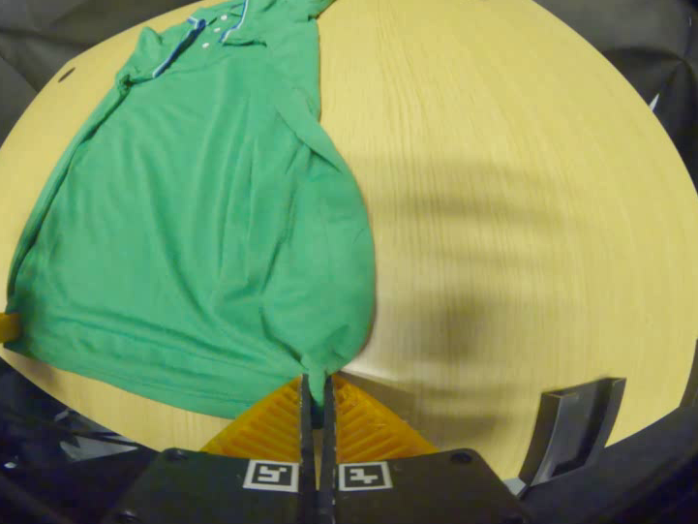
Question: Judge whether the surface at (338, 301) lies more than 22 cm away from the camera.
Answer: No

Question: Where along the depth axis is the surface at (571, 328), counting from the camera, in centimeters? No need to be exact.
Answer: It's roughly 14 cm from the lens.

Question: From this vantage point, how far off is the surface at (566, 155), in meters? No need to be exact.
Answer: About 0.17 m from the camera.

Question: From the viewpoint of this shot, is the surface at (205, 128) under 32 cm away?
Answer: Yes

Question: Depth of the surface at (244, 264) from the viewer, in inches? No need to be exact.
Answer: Roughly 7 in from the viewpoint.

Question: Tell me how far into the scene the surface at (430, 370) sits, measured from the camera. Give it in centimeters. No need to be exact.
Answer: 15 cm from the camera.

